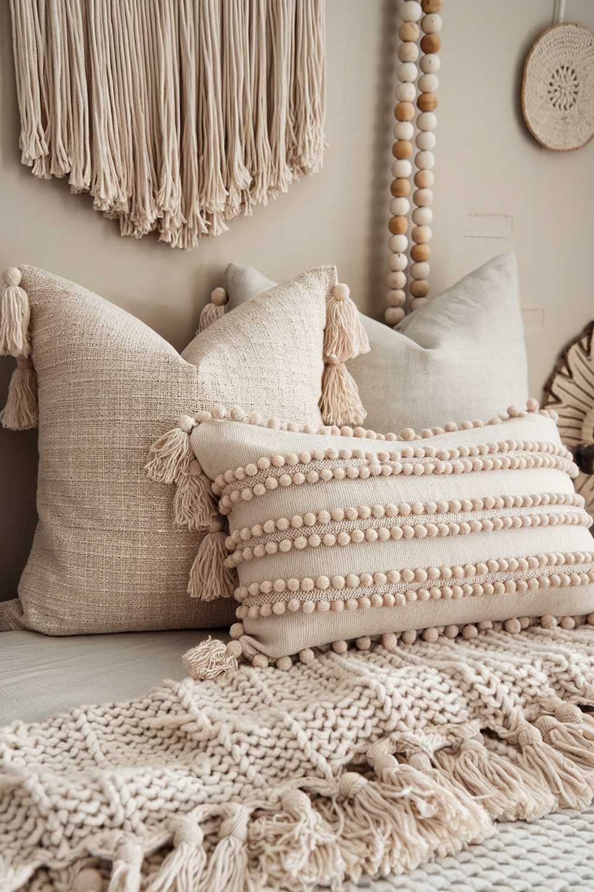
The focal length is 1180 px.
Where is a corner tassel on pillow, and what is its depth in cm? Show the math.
Pixel: (343, 327)
Edges: (339, 282), (346, 361)
Size in the image = √((346 − 339)² + (361 − 282)²) = 79 px
Real size ≈ 10.7 cm
Depth = focal length × real size ÷ size in the image = 1180 × 10.7 ÷ 79 = 159.8 cm
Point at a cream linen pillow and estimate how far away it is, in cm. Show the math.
Pixel: (435, 351)
Edges: (230, 308), (524, 356)
Size in the image = √((524 − 230)² + (356 − 308)²) = 298 px
Real size ≈ 42.6 cm
Depth = focal length × real size ÷ size in the image = 1180 × 42.6 ÷ 298 = 168.7 cm
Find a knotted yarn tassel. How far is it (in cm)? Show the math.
Pixel: (496, 782)
Edges: (440, 750), (547, 813)
Size in the image = √((547 − 440)² + (813 − 750)²) = 124 px
Real size ≈ 12.4 cm
Depth = focal length × real size ÷ size in the image = 1180 × 12.4 ÷ 124 = 118.0 cm
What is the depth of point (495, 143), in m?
1.933
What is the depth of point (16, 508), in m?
1.693
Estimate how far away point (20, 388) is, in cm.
155.6
